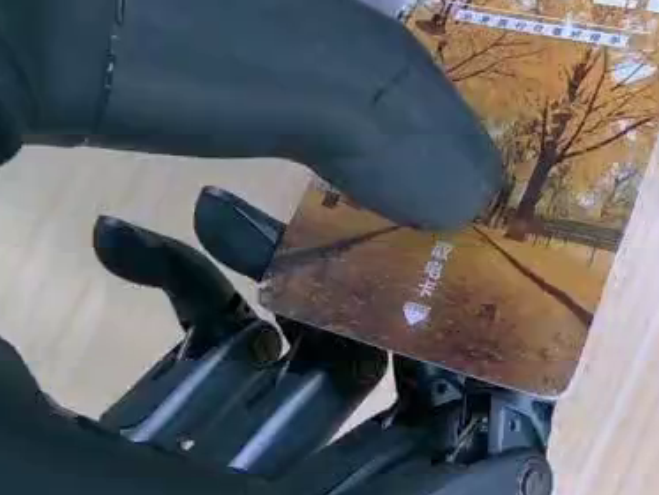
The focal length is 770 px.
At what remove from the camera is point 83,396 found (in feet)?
0.752

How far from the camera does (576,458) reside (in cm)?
21.7

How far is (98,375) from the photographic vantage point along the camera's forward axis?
22.9 cm

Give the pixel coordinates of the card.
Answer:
(518, 144)

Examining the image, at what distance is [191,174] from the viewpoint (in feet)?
0.763
